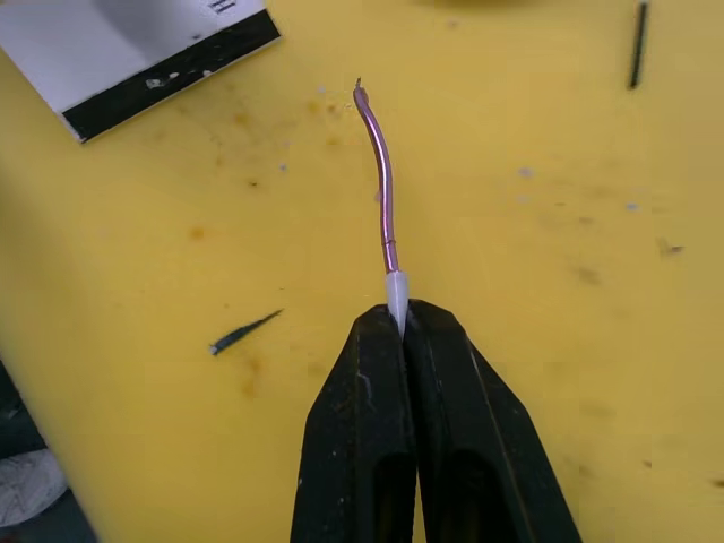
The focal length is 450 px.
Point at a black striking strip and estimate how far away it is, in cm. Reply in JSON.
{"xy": [141, 91], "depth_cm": 15.2}
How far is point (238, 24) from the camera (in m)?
0.165
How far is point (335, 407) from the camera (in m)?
0.068
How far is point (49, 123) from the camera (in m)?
0.148
